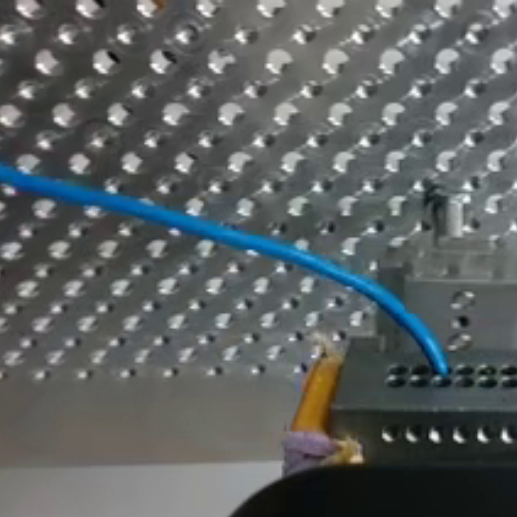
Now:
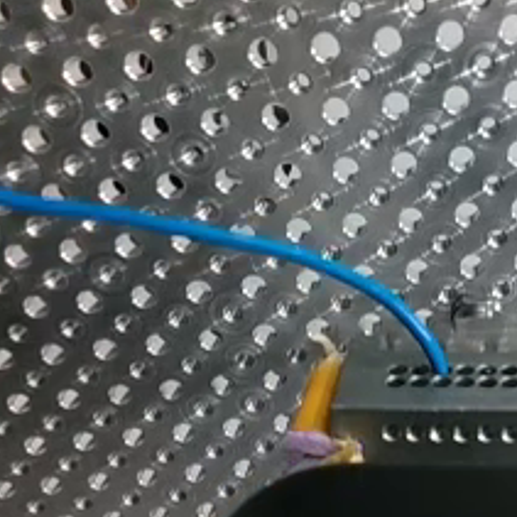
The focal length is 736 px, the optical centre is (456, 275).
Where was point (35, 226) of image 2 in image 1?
[29, 89]
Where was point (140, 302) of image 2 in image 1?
[132, 168]
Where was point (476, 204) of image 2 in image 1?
[457, 104]
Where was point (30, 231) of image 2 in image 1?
[25, 93]
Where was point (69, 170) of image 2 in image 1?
[64, 38]
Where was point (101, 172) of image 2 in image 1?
[97, 43]
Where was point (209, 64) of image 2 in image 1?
out of view
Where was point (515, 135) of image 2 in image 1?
[501, 44]
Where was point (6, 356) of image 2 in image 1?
[1, 207]
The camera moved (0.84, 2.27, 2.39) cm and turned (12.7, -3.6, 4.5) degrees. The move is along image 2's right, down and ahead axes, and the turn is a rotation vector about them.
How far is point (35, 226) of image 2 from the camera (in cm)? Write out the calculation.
In image 1: (29, 89)
Lens distortion: small
Without the rotation = (29, 89) rotated by (-12.7, 3.6, -4.5) degrees = (92, 289)
Disparity in y = 289 - 226 = 63 px
Pixels from centre = 289 - 275 = 14 px
Depth = (focal length * move down - pixels from centre * move ahead) / disparity = (736 * 2.27 - 14 * 2.39) / 63 = (1670.72 - 33.46) / 63 = 1637.26 / 63 = 26.0 cm
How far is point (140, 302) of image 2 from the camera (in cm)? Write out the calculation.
In image 1: (132, 168)
Lens distortion: small
Without the rotation = (132, 168) rotated by (-12.7, 3.6, -4.5) degrees = (186, 356)
Disparity in y = 356 - 302 = 54 px
Pixels from centre = 356 - 275 = 81 px
Depth = (focal length * move down - pixels from centre * move ahead) / disparity = (736 * 2.27 - 81 * 2.39) / 54 = (1670.72 - 193.59) / 54 = 1477.13 / 54 = 27.4 cm
